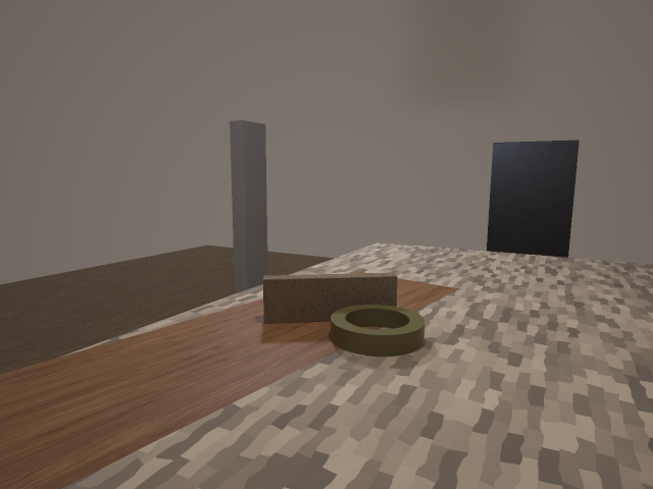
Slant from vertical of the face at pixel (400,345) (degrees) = 0 deg
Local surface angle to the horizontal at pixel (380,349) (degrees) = 90 deg
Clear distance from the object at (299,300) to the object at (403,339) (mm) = 8 mm
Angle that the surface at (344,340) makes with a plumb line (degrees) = 0 deg
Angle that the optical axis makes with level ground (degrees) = 9 deg
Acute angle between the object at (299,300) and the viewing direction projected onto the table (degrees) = 83 deg
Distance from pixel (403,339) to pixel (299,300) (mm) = 157 mm
